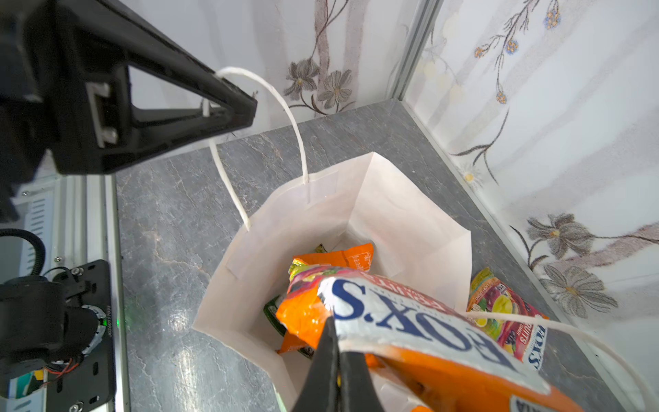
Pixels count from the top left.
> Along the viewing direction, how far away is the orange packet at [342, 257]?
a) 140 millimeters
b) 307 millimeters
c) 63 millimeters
b) 307 millimeters
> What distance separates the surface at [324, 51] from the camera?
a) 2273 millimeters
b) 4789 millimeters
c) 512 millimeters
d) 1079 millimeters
c) 512 millimeters
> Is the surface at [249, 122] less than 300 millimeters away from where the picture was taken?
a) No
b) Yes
b) Yes
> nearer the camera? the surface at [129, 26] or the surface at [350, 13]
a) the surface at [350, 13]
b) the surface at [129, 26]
b) the surface at [129, 26]
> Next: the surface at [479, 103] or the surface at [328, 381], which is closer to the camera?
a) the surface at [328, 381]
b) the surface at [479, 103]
a) the surface at [328, 381]
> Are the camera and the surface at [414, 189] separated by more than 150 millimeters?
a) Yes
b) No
a) Yes
